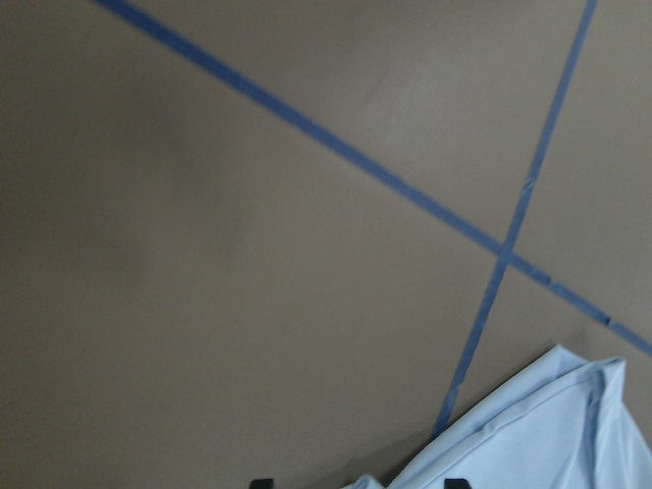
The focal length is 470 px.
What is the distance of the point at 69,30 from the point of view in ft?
0.73

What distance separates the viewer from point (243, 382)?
0.26 metres

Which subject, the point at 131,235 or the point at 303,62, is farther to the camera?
the point at 303,62

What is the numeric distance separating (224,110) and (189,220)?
0.06m

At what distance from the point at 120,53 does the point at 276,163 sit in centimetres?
9.3

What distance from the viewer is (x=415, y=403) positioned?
30.5cm

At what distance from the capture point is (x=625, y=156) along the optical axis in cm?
38.0

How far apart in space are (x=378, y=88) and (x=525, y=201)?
136 mm

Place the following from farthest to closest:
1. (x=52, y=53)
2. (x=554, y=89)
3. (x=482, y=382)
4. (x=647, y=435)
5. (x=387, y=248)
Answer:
(x=647, y=435)
(x=554, y=89)
(x=482, y=382)
(x=387, y=248)
(x=52, y=53)

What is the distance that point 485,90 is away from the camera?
0.32 metres

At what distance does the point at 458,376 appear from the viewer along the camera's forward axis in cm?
31.8

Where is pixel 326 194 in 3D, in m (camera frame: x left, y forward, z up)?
(0.000, 0.274, 0.031)

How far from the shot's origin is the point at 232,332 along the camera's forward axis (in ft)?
0.84

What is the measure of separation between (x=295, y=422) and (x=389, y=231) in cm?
12.5

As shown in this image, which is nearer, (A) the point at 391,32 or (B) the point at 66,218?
(B) the point at 66,218

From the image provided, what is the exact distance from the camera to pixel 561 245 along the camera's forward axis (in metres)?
0.35

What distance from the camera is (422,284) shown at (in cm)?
30.3

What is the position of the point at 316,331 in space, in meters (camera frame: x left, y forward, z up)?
(0.006, 0.275, -0.049)

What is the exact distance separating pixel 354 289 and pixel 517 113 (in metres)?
0.18

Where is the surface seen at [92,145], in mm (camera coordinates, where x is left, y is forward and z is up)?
(112, 226, 49)

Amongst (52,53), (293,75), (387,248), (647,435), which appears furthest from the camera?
(647,435)

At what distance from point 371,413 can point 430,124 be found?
0.607 ft

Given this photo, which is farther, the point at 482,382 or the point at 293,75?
the point at 482,382
